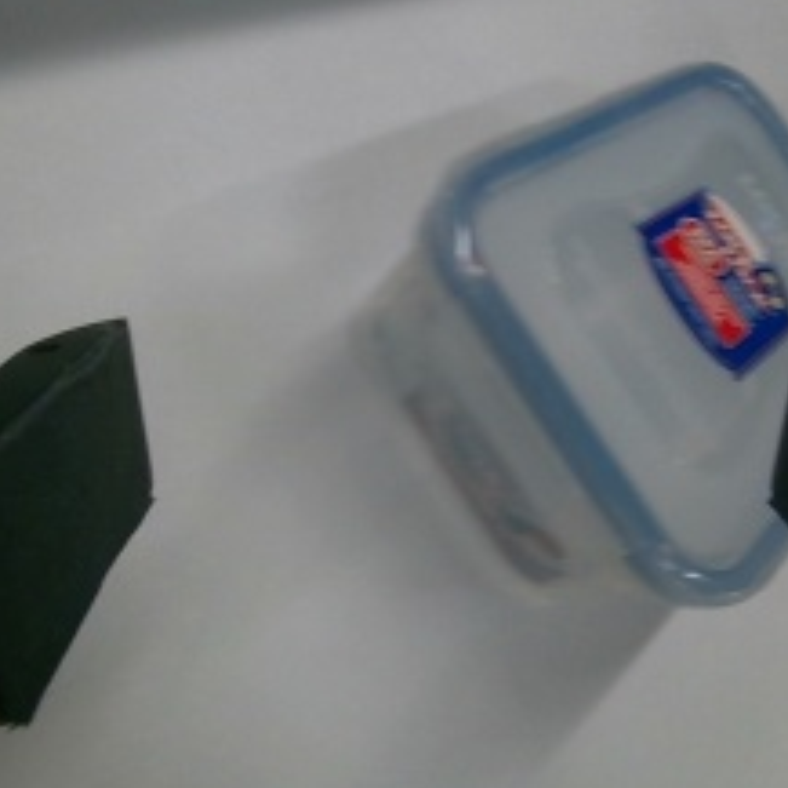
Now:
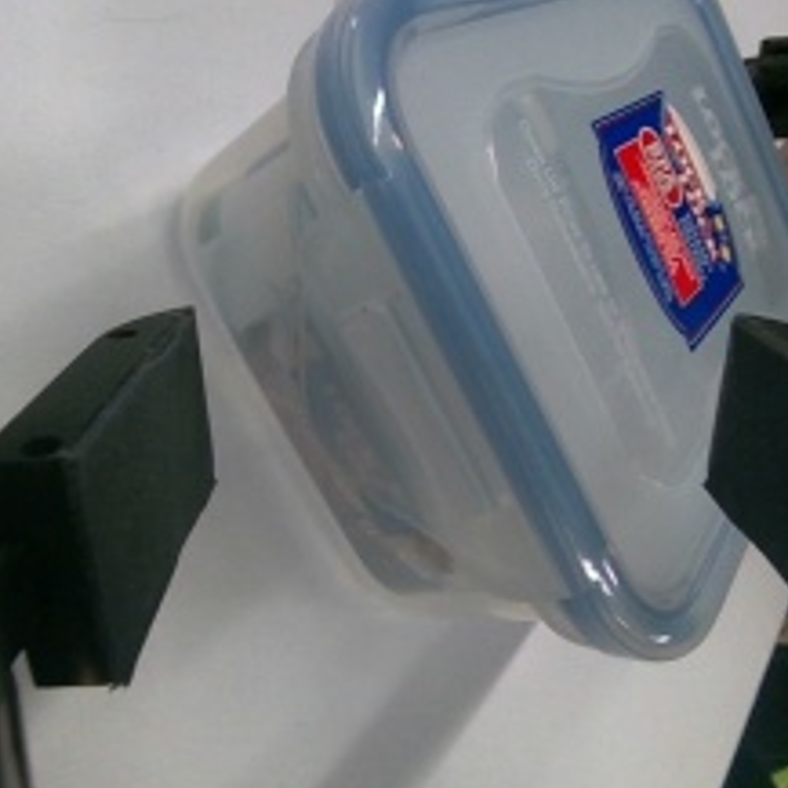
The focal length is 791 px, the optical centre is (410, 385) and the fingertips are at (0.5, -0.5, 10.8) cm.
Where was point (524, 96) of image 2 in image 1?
[577, 217]
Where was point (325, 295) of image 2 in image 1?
[447, 368]
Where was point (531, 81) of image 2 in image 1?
[583, 206]
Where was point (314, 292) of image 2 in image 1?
[442, 367]
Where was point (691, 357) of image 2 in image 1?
[738, 385]
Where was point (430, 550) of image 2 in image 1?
[548, 541]
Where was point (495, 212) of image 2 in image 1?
[554, 302]
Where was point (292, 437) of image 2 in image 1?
[446, 469]
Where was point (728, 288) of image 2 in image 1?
[779, 329]
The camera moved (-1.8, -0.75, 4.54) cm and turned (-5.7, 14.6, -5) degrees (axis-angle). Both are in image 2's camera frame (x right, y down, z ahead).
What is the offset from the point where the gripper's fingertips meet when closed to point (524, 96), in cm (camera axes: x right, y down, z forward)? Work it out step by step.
In image 1: (577, 217)
Lens distortion: small
With the camera's turn undone = (577, 217) rotated by (5.7, -14.6, 5) degrees = (392, 144)
Disparity in x = 392 − 524 = -132 px
Pixels from centre = 392 − 410 = -18 px
Depth = (focal length × move right − pixels from centre × move ahead) / disparity = (791 × (-1.8) − (-18) × 4.54) / (-132) = (-1423.8 − (-81.72)) / (-132) = -1342.08 / (-132) = 10.2 cm
Right of the camera = (x − centre x) × depth / focal length = (524 − 410) × 10.2 / 791 = 1.5 cm
Down from the camera = (y − centre y) × depth / focal length = (96 − 385) × 10.2 / 791 = -3.7 cm
Offset = (right, down, depth) − fingertips = (1.5, -3.7, 10.2) − (0.5, -0.5, 10.8) = (1.0, -3.2, -0.6) cm
Between the fingers? no
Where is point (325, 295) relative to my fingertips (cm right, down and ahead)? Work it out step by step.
In image 1: (447, 368)
Lens distortion: small
With the camera's turn undone = (447, 368) rotated by (5.7, -14.6, 5) degrees = (248, 282)
Disparity in x = 248 − 325 = -77 px
Pixels from centre = 248 − 410 = -162 px
Depth = (focal length × move right − pixels from centre × move ahead) / disparity = (791 × (-1.8) − (-162) × 4.54) / (-77) = (-1423.8 − (-735.48)) / (-77) = -688.32 / (-77) = 8.9 cm
Right of the camera = (x − centre x) × depth / focal length = (325 − 410) × 8.9 / 791 = -1.0 cm
Down from the camera = (y − centre y) × depth / focal length = (295 − 385) × 8.9 / 791 = -1.0 cm
Offset = (right, down, depth) − fingertips = (-1.0, -1.0, 8.9) − (0.5, -0.5, 10.8) = (-1.5, -0.5, -1.9) cm
Between the fingers? maybe
